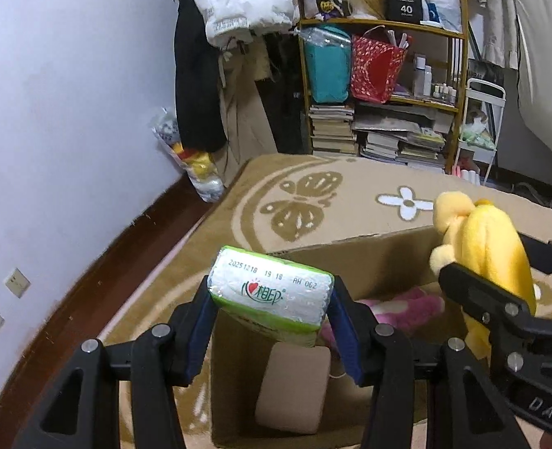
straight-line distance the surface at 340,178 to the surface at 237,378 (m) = 0.40
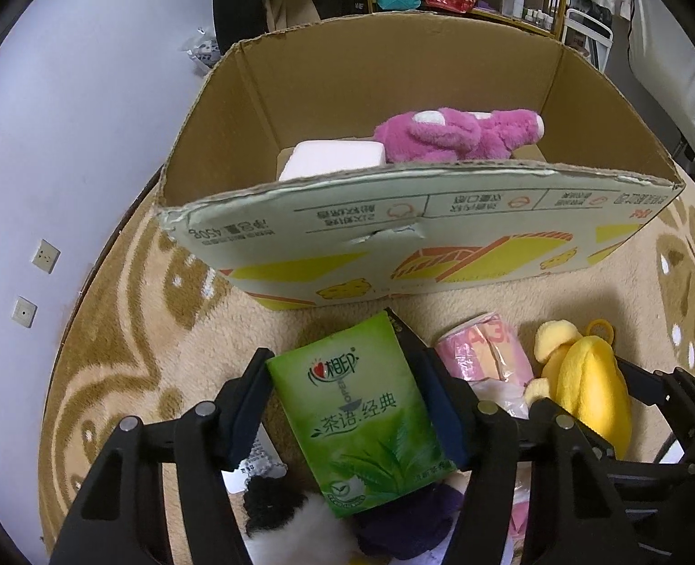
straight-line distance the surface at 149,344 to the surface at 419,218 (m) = 0.22
